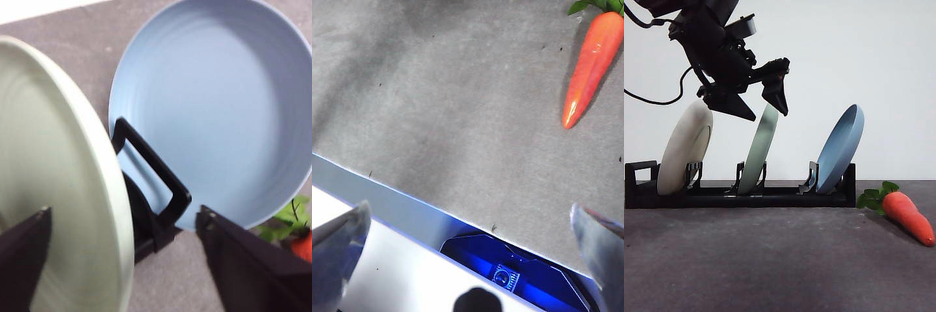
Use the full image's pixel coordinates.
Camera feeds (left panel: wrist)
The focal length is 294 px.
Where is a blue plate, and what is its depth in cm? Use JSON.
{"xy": [218, 107], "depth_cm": 26.8}
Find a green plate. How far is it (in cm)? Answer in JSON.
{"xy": [45, 169], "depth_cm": 21.8}
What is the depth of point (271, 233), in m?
0.312
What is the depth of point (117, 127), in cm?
30.1
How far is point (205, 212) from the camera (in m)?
0.122
